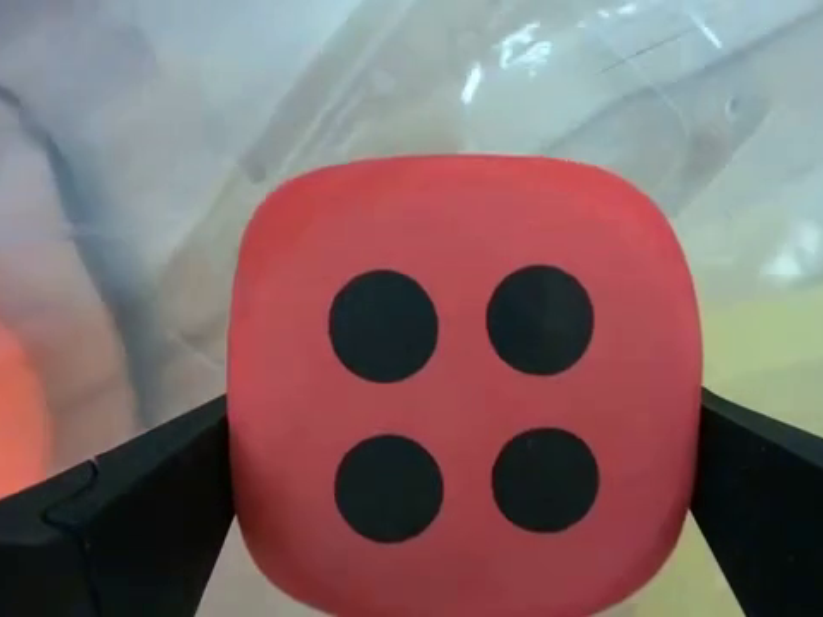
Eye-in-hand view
**how far is the pink die located at (x=465, y=377) off the gripper line vertically in the hand cam**
up: 20 millimetres

